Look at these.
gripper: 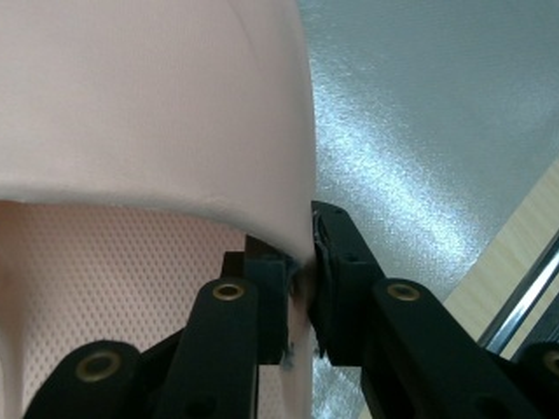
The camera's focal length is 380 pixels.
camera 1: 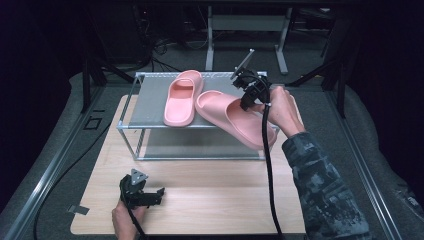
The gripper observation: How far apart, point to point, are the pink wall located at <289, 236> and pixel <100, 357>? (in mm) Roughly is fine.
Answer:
Roughly 47 millimetres.
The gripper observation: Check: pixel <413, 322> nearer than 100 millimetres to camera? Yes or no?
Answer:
Yes.
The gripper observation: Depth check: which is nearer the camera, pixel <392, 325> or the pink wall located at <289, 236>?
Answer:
Pixel <392, 325>.
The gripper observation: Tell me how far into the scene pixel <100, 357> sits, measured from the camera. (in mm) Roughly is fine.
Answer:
Roughly 59 millimetres.
